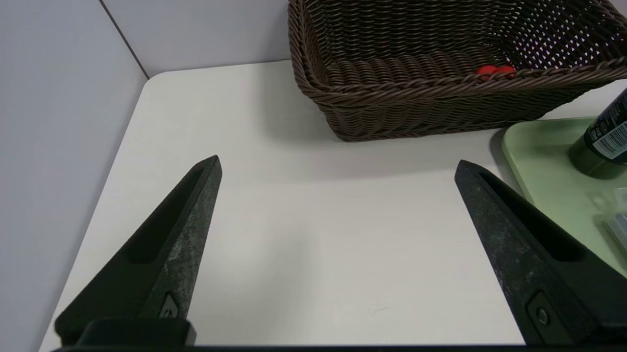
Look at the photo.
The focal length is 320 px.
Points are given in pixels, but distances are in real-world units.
Q: What's the distance between point (294, 131) and point (333, 44)?
A: 13.0 centimetres
Q: Could you estimate how far point (505, 168) is from the camera?
A: 31.7 centimetres
Q: How far does point (467, 254) sit from point (505, 168)?
A: 10.7 centimetres
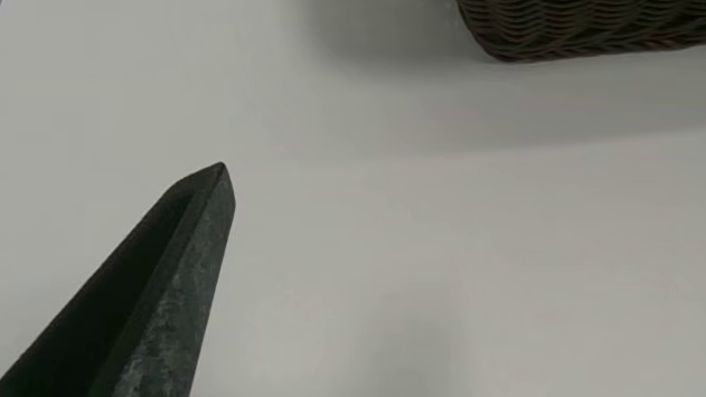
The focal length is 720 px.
Q: What's the distance between point (222, 206) and point (179, 257)?
A: 2.2 centimetres
Q: Could you estimate how far point (637, 6) is from the camera?
A: 29.0 centimetres
Q: How far does point (394, 150) sit from point (637, 6)?
A: 12.0 centimetres
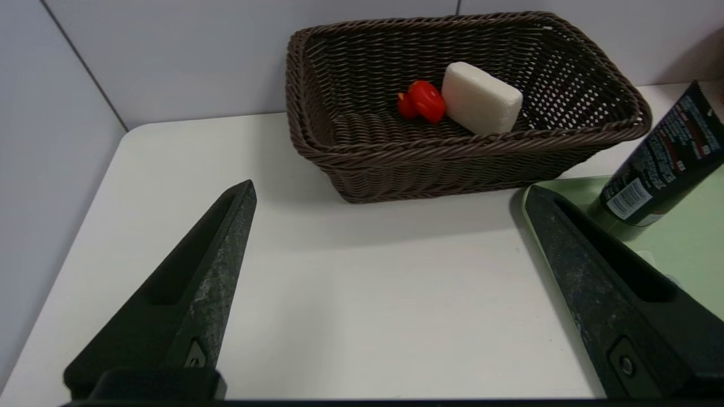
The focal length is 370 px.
Q: What's the distance between point (426, 269) and point (603, 213)?
A: 16.4 centimetres
Q: Could you estimate how far point (562, 300) is from the camera?
A: 29.5 centimetres
Q: How far does point (562, 300) sit from point (117, 232)?
A: 40.5 centimetres
